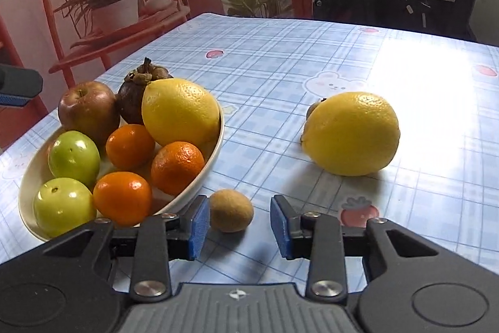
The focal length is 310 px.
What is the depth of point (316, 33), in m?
0.370
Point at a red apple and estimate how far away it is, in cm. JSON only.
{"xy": [88, 111], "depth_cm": 22.6}
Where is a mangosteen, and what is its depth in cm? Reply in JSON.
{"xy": [135, 95], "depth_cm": 23.0}
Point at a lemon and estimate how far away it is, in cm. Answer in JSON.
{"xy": [179, 111], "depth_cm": 19.8}
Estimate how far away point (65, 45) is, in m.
0.684
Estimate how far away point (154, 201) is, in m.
0.185
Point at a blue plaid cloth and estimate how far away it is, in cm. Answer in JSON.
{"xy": [442, 184], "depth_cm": 15.2}
